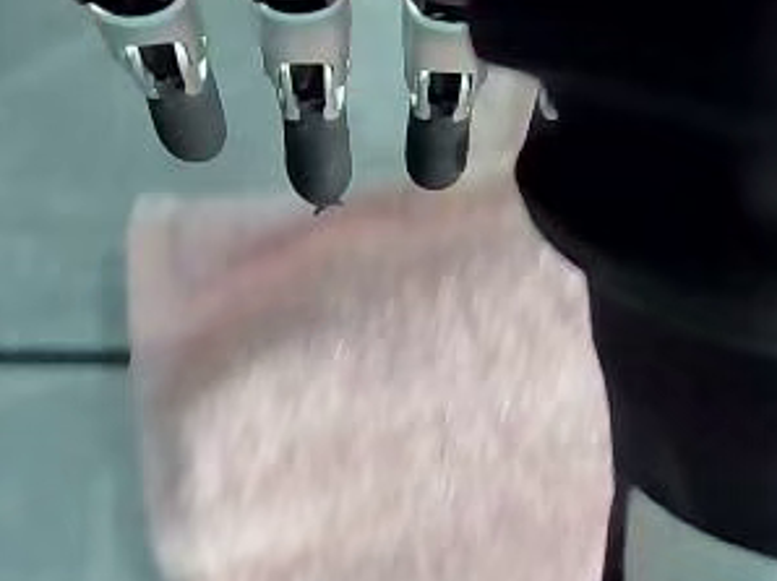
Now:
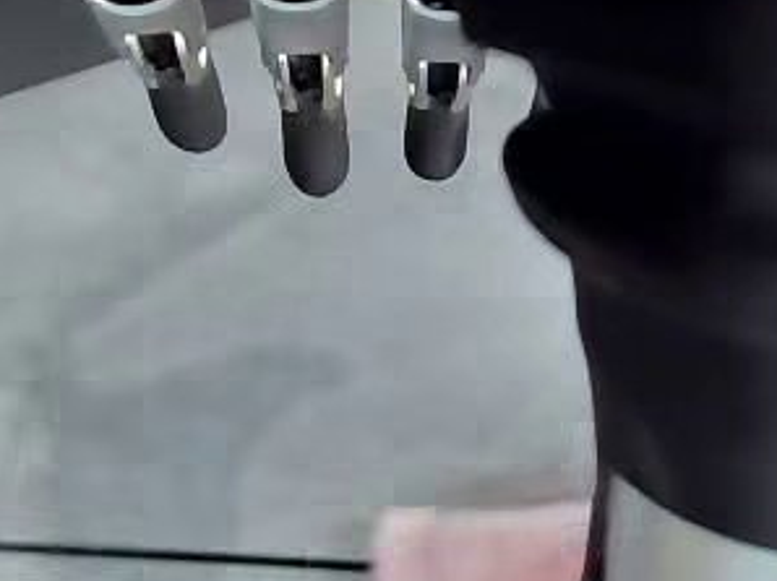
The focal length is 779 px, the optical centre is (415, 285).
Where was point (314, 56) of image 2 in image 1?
on the gripper
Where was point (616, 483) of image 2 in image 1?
on the gripper
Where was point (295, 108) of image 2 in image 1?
on the gripper
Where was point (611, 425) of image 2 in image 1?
on the gripper
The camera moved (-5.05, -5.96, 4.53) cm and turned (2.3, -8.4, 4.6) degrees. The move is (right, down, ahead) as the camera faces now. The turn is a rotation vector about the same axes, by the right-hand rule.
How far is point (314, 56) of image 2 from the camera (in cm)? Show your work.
In image 1: it moves with the camera, so can't triangulate
Depth ≈ 15.2 cm
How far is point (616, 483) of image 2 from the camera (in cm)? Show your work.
In image 1: it moves with the camera, so can't triangulate
Depth ≈ 8.9 cm
